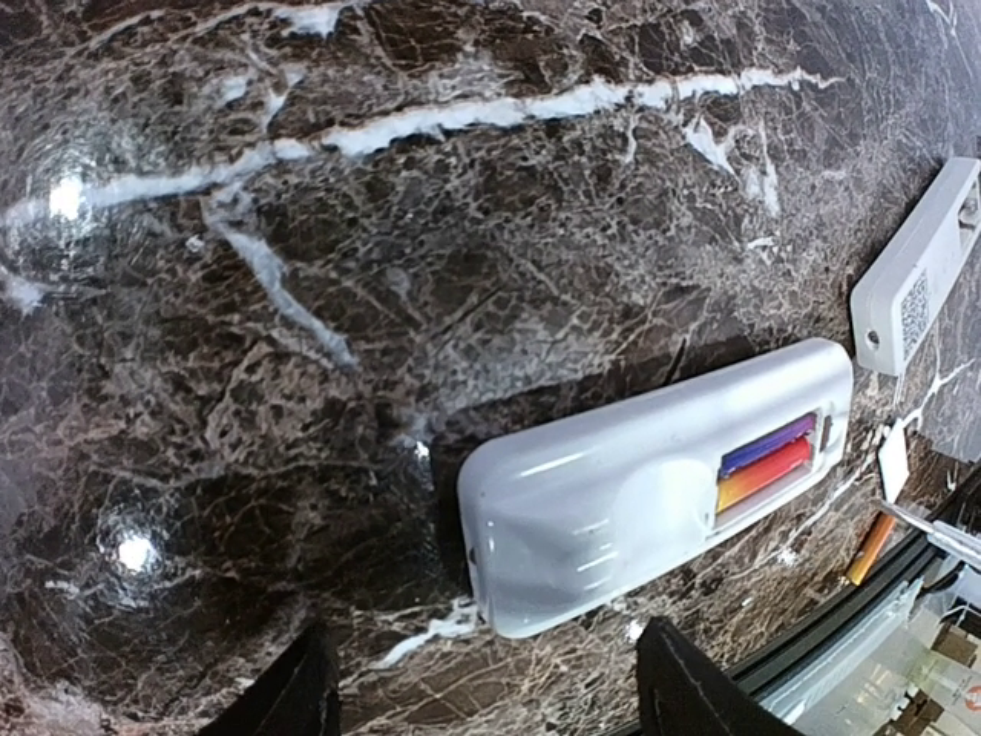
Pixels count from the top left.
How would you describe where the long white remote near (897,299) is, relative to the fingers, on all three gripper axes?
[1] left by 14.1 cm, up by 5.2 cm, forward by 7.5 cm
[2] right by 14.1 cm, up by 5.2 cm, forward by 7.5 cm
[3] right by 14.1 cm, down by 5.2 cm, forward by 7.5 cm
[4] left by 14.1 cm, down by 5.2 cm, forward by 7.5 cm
[2] right by 14.1 cm, up by 5.2 cm, forward by 7.5 cm
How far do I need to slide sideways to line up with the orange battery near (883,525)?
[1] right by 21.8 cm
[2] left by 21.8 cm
[1] right by 21.8 cm
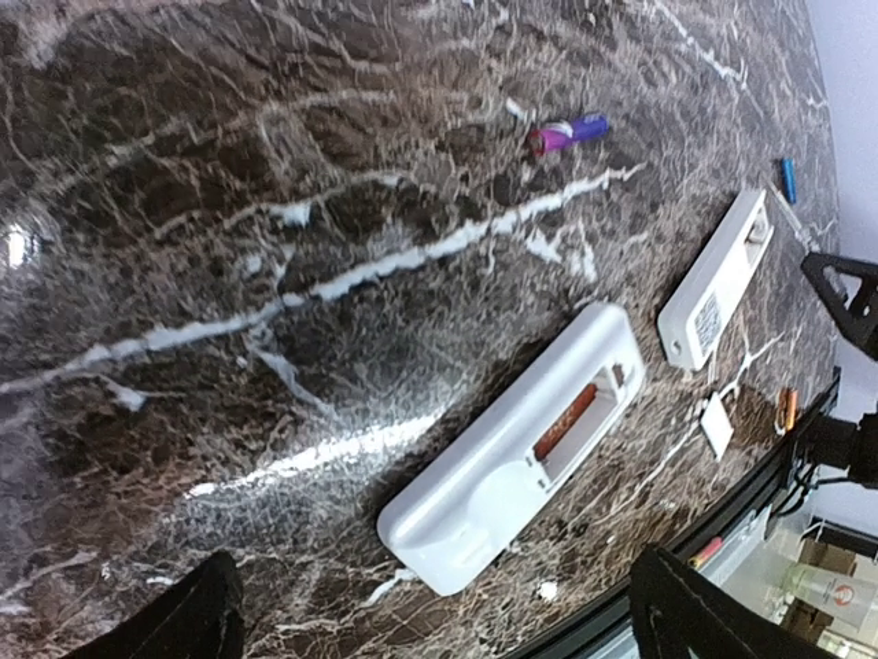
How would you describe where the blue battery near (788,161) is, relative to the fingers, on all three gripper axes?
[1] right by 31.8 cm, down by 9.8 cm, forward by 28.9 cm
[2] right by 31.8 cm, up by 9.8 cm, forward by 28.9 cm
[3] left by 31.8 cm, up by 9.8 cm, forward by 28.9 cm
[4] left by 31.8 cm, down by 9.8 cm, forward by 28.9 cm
[2] right by 31.8 cm, up by 9.8 cm, forward by 28.9 cm
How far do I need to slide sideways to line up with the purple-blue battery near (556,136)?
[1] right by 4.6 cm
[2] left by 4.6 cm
[1] right by 4.6 cm
